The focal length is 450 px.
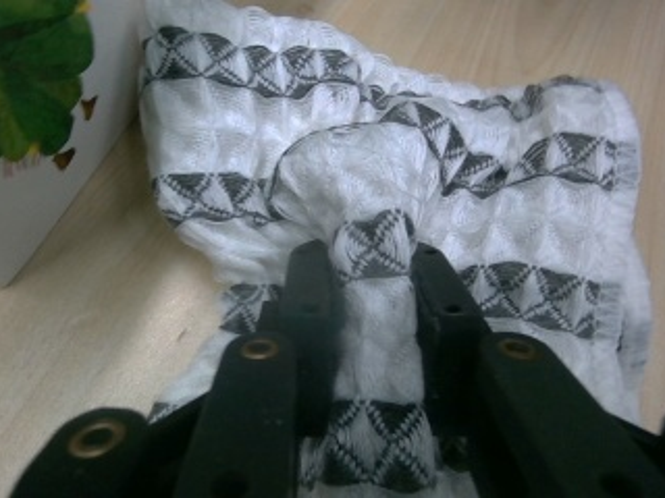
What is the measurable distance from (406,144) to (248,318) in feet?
0.16

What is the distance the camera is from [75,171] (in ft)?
0.38

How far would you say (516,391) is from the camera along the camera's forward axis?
0.06 meters

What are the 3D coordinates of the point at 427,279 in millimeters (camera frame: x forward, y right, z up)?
(85, 18, -6)

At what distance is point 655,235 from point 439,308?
109 millimetres

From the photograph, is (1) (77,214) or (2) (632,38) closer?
(1) (77,214)

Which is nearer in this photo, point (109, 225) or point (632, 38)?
point (109, 225)

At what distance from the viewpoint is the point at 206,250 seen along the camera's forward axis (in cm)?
9.3

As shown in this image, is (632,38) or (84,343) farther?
(632,38)

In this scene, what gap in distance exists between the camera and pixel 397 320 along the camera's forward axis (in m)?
0.08

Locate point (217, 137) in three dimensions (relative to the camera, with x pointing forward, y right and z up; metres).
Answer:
(0.092, -0.024, 0.023)

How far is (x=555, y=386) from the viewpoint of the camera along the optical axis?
0.205 feet

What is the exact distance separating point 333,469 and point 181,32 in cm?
8.9

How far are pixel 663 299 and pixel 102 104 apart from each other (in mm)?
168

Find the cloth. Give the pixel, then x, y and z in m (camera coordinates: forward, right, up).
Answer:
[503,208], at (0.099, 0.037, 0.009)

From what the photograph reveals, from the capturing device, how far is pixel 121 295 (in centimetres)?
10.9

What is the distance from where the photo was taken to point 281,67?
0.320 feet

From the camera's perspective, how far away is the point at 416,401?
80mm
